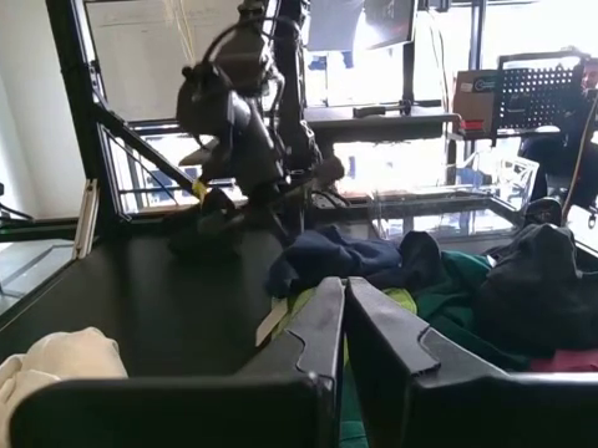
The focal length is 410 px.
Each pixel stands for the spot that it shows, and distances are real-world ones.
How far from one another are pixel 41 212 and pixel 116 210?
295.4 cm

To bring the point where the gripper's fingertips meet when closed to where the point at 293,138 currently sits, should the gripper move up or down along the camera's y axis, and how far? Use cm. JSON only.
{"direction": "up", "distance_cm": 16.8}

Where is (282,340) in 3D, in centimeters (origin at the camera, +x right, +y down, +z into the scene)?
(-0.3, 2.0, 7.0)

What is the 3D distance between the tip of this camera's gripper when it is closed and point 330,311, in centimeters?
2.8

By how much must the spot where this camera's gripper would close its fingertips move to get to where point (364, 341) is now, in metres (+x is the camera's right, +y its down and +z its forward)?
(0.000, 0.005, -0.027)

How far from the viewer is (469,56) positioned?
342.4 cm

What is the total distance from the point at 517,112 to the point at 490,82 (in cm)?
23.7

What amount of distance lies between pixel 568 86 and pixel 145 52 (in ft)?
9.838

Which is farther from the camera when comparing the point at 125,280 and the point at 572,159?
the point at 572,159

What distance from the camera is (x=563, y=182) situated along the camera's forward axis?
2453mm

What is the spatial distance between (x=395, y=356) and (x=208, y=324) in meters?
0.403

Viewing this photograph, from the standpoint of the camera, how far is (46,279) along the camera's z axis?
0.584m

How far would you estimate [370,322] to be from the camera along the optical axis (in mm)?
78

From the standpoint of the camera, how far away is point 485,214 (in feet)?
2.009

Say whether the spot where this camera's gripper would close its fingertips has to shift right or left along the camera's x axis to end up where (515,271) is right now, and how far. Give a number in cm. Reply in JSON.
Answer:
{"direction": "right", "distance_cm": 18.0}

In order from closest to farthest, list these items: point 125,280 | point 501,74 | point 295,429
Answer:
point 295,429, point 125,280, point 501,74

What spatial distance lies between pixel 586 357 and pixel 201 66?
16.68 inches

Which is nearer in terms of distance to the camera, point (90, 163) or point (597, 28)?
point (90, 163)

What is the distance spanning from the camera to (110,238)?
740mm

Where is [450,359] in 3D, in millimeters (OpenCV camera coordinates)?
(24, 21, 62)

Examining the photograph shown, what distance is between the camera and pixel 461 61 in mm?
3435

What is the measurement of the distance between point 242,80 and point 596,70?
9.106ft

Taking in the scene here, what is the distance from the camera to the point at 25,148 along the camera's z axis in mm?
3019

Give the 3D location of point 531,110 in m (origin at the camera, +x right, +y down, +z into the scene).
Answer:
(1.301, -0.637, 2.214)

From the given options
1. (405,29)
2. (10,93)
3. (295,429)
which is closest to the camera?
(295,429)

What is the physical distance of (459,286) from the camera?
1.340 feet

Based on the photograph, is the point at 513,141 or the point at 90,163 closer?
the point at 90,163
